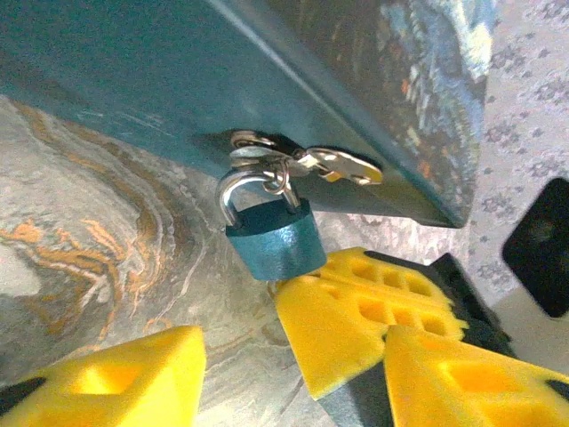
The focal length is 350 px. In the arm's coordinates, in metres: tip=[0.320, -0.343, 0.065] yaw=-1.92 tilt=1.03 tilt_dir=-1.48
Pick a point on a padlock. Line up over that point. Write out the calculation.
Padlock: pixel (274, 240)
Spot straight below the gripper: (176, 309)
Offset right in the picture: about -0.001 m
Offset up in the picture: about 0.027 m
Picture right, in the arm's axes = (cos(yaw), sin(yaw)) = (cos(-1.92), sin(-1.92)) = (-0.342, -0.940)
Picture up, in the arm's axes = (-sin(yaw), cos(yaw)) = (0.940, -0.342)
Move = offset right * picture right + offset up * picture up = -0.001 * (-0.342, -0.940) + 0.027 * (0.940, -0.342) = (0.026, -0.008) m
Target = tip + move = (0.320, -0.343) + (0.026, -0.008) = (0.346, -0.351) m
Distance to move = sqrt(0.026^2 + (-0.008)^2) = 0.027 m
Lined up to begin with (within 0.02 m)? 0.027 >= 0.02, so no
